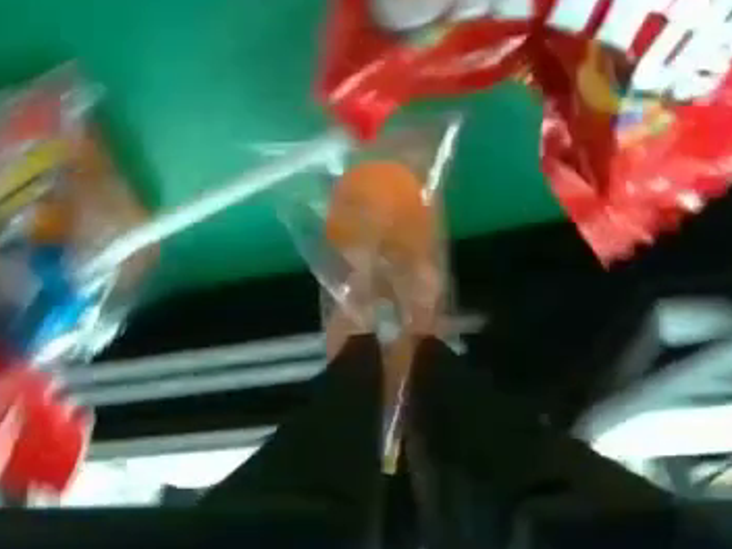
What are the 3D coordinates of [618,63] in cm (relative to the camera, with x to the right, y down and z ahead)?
(3.1, -2.6, 8.3)

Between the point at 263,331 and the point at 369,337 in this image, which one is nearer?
the point at 369,337

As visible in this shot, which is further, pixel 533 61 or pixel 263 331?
pixel 263 331

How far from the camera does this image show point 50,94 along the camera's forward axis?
0.362 ft

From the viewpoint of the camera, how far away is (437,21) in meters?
0.085

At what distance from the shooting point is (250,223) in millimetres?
142

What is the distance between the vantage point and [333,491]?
0.197ft

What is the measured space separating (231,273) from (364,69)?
3.16 inches

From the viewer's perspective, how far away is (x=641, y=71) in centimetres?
8.3

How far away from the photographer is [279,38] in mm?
103

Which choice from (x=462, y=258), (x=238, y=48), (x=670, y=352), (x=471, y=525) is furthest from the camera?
(x=462, y=258)

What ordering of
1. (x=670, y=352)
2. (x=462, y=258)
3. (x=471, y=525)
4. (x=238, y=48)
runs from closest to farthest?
(x=471, y=525), (x=238, y=48), (x=670, y=352), (x=462, y=258)

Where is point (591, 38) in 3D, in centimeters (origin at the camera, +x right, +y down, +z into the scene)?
(2.8, -2.9, 8.2)

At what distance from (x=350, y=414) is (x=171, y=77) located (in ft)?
0.216

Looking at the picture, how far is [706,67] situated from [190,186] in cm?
9.1

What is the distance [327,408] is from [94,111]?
0.236 ft

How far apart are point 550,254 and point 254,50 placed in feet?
0.240

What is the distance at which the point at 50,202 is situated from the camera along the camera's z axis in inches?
4.58

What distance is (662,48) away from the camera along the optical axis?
0.268ft

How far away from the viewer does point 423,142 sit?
0.116 meters

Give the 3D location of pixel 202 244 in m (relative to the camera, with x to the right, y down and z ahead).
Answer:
(-0.037, -0.007, 0.149)

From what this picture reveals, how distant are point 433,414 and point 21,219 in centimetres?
7.9

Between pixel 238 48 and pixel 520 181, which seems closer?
pixel 238 48
